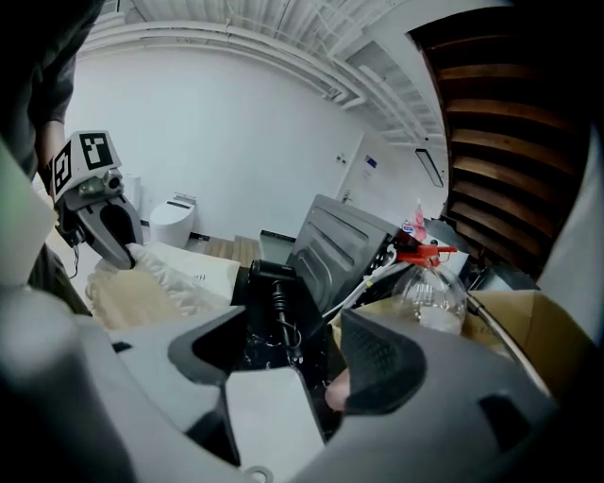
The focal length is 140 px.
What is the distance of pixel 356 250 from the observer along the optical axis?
45.1cm

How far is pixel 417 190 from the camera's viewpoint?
2511 millimetres

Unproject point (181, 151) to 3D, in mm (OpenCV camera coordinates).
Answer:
(-1372, -1091, 1282)

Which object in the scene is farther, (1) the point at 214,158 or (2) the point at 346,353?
(1) the point at 214,158

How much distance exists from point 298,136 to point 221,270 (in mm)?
1948

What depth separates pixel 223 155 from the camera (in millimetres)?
1479

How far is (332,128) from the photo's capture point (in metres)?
1.650

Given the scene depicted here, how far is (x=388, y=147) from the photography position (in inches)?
76.60

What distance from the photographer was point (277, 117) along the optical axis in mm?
1437

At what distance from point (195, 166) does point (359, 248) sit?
197.4 cm

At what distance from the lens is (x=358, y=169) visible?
2.022 m

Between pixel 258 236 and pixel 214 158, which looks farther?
pixel 258 236

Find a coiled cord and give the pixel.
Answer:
[284,315]

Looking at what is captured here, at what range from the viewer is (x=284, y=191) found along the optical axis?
1.915 meters

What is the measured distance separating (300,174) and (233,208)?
103.1cm

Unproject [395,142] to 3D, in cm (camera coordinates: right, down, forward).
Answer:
(168.7, -163.8, 179.5)

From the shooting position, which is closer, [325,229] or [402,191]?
[325,229]

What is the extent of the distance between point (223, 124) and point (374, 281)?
208.2 cm
